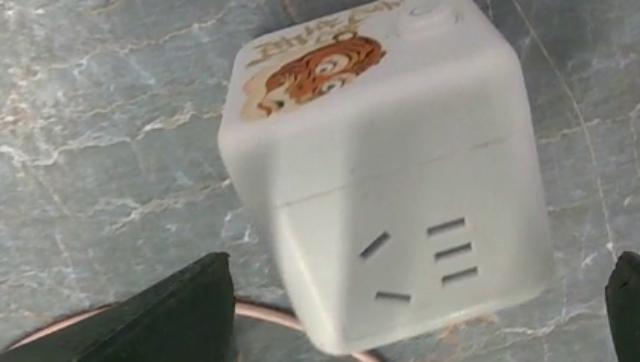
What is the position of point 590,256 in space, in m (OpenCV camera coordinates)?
(0.088, 0.025, 0.201)

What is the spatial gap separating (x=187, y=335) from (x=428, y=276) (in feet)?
0.152

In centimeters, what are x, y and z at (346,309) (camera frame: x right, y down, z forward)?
(0.6, 2.6, 13.3)

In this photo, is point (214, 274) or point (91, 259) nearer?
point (214, 274)

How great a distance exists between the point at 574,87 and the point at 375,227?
0.084 metres

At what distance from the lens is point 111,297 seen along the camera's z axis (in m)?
0.202

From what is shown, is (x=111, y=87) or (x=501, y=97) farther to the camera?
(x=111, y=87)

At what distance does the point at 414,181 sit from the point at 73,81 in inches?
3.69

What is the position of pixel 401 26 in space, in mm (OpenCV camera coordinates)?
(17, -31, 133)

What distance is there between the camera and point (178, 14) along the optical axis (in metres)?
0.161

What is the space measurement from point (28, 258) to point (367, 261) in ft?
0.365

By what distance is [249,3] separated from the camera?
0.525ft

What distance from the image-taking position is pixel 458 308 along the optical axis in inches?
5.26

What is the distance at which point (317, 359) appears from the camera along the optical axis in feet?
0.717

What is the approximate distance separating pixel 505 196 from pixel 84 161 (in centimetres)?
11.2

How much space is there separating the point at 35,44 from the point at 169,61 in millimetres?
29

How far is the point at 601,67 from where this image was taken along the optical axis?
16.9 cm

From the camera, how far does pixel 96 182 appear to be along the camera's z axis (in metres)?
0.183

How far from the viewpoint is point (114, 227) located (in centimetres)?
19.0

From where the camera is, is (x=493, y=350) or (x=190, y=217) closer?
(x=190, y=217)

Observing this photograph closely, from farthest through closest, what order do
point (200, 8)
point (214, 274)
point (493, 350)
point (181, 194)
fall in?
point (493, 350) > point (181, 194) > point (200, 8) > point (214, 274)

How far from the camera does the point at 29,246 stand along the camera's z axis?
192 mm

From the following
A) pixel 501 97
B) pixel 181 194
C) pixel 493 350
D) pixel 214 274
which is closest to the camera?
pixel 501 97
